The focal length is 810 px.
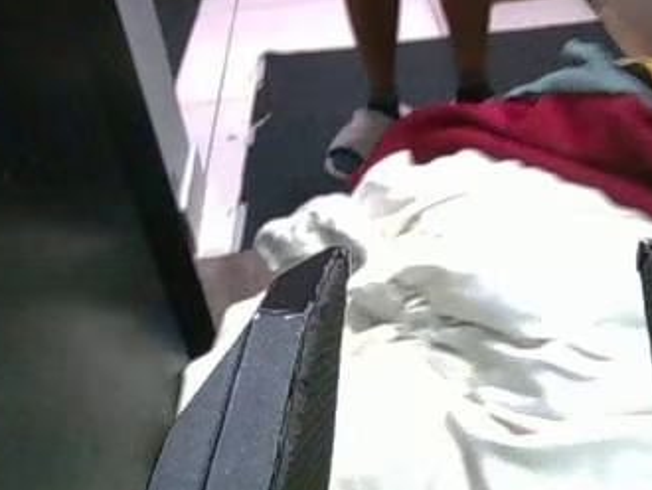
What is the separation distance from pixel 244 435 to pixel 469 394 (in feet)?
0.788

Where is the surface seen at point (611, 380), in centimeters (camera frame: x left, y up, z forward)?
(-10.1, -4.8, 28.5)

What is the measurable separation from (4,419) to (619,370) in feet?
0.649

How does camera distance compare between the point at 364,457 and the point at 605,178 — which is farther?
the point at 605,178

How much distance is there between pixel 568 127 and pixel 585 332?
4.89 inches

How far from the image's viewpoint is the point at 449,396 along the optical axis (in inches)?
12.15

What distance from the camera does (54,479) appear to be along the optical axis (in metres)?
0.259

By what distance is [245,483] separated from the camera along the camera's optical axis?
7.3 centimetres

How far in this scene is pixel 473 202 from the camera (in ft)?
1.191

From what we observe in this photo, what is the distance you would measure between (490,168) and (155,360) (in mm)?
175

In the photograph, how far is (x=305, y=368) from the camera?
85 millimetres

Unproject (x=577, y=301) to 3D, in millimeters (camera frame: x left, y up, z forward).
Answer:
(-97, -22, 309)

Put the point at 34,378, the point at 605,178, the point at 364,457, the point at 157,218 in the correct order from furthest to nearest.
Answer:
1. the point at 157,218
2. the point at 605,178
3. the point at 364,457
4. the point at 34,378

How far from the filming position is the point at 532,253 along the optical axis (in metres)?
0.330

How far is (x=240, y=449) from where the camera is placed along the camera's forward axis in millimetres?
76

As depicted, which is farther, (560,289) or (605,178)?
(605,178)

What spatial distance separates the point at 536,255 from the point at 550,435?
8.1 cm

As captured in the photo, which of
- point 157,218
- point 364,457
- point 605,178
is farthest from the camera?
point 157,218

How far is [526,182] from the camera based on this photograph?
0.374 meters

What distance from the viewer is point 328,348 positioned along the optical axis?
10.1 centimetres

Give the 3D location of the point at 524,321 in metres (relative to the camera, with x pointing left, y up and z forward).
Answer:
(-0.076, -0.029, 0.308)

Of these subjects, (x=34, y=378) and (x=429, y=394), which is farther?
(x=429, y=394)

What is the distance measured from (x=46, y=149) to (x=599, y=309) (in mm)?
207
